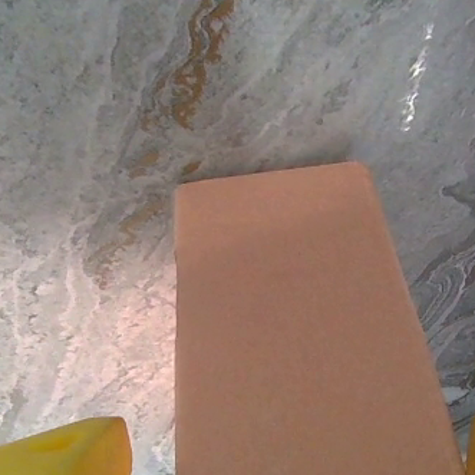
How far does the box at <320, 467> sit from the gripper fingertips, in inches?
0.7
